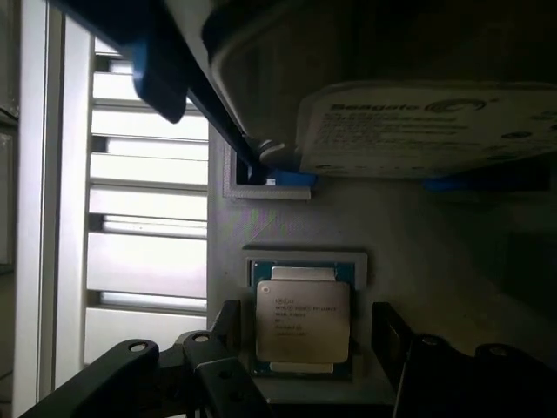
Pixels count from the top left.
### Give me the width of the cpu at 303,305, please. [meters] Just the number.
0.055

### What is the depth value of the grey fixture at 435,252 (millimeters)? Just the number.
163

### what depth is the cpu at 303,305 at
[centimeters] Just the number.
15.2

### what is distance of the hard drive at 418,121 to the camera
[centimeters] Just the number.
5.8

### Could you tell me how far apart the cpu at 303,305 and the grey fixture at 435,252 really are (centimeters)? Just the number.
6.8

